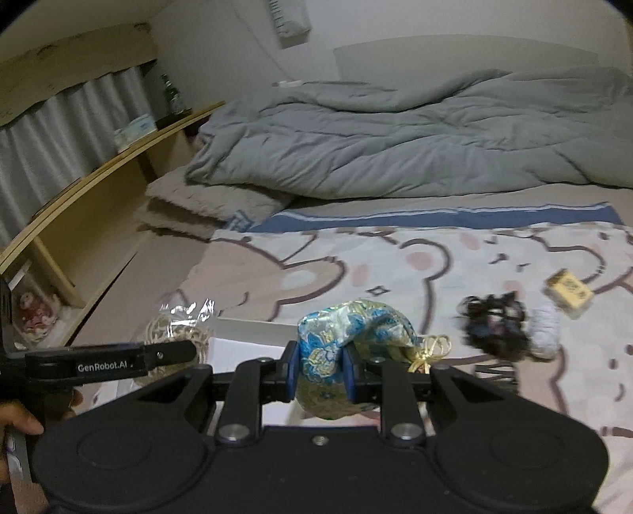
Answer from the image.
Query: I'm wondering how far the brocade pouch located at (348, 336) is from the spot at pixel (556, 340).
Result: 31.2 centimetres
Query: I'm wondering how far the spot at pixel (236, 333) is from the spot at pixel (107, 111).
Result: 117.4 centimetres
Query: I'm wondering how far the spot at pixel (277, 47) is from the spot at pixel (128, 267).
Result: 101.7 centimetres
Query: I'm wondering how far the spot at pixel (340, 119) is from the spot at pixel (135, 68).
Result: 107.7 centimetres
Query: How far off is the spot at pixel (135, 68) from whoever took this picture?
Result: 92.1 centimetres
